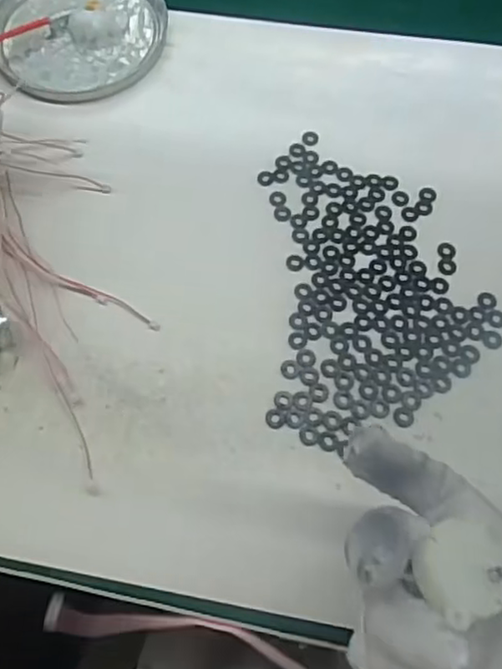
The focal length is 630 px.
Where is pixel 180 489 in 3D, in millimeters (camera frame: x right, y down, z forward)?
(-37, 77, 334)

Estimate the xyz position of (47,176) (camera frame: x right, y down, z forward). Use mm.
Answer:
(-132, -102, 388)

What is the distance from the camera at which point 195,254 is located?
14.99 inches

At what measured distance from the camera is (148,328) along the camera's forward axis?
0.363 m

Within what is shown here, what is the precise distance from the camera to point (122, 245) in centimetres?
38.0

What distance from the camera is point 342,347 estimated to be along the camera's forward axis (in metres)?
0.364

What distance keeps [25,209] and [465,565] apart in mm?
297

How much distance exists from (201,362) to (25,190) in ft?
0.511

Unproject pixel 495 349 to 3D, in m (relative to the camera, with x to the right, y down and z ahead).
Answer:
(0.135, 0.006, 0.366)

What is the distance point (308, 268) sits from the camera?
379 mm

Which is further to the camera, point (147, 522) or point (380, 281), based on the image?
point (380, 281)

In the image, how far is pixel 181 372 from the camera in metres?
0.356

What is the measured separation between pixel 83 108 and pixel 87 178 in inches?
2.42

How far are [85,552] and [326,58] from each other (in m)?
0.345

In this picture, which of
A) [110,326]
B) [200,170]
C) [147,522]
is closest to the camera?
[147,522]

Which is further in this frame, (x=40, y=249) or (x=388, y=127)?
(x=388, y=127)

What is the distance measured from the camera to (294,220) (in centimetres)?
39.1

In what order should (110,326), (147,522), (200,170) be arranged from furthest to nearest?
1. (200,170)
2. (110,326)
3. (147,522)

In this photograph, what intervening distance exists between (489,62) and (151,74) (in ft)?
0.785

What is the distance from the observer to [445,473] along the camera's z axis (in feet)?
0.895

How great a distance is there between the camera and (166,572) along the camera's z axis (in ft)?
1.048

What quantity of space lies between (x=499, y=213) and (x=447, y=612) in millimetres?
249

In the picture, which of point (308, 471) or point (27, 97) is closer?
point (308, 471)
